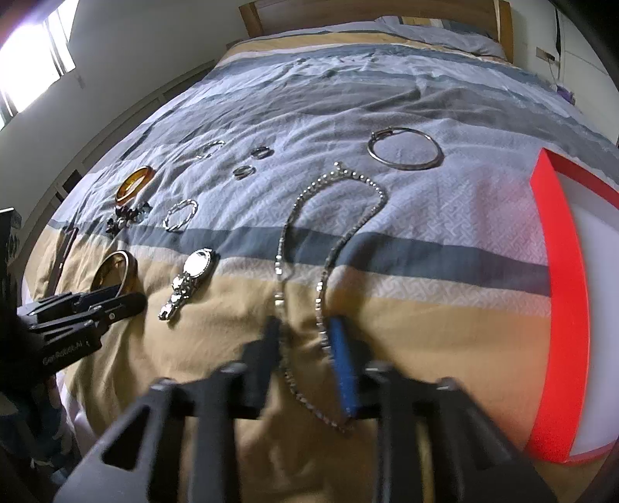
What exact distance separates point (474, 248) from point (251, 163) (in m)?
0.197

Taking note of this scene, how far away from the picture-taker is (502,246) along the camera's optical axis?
110 millimetres

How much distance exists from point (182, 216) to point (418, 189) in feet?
0.639

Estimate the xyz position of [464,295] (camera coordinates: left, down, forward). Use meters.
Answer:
(-0.081, 0.018, 0.102)

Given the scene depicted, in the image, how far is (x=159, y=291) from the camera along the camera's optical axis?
146mm

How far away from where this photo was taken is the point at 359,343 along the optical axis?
0.095 meters

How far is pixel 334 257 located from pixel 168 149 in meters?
0.351

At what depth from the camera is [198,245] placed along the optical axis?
163mm

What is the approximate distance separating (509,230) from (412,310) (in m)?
0.096

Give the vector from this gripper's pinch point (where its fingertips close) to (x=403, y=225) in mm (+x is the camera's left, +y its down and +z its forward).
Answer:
(-57, -58, 4)

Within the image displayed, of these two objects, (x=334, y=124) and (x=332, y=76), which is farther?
(x=332, y=76)

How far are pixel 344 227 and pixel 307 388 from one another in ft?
0.303

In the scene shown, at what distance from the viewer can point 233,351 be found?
4.29 inches

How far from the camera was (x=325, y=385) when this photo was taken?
94 mm

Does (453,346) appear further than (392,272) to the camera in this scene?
No

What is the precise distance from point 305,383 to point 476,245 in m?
0.121

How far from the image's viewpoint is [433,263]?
116 millimetres

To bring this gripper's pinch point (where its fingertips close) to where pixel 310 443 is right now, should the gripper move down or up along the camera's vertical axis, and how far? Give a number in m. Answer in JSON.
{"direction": "down", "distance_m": 0.041}

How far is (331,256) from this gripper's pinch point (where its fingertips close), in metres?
0.041

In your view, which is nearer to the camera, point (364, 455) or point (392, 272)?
point (364, 455)

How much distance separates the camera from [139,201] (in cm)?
23.6

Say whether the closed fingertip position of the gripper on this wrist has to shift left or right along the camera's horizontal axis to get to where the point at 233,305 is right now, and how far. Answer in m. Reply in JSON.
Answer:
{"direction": "left", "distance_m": 0.041}

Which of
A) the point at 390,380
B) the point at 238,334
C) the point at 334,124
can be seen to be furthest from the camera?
the point at 334,124

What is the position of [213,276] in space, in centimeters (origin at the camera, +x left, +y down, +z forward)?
(5.9, 1.0, 14.3)

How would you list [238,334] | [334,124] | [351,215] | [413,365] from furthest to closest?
[334,124]
[351,215]
[238,334]
[413,365]

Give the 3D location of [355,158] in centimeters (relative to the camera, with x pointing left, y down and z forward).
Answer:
(-4.0, -8.4, 18.0)

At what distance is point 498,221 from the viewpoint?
119 mm
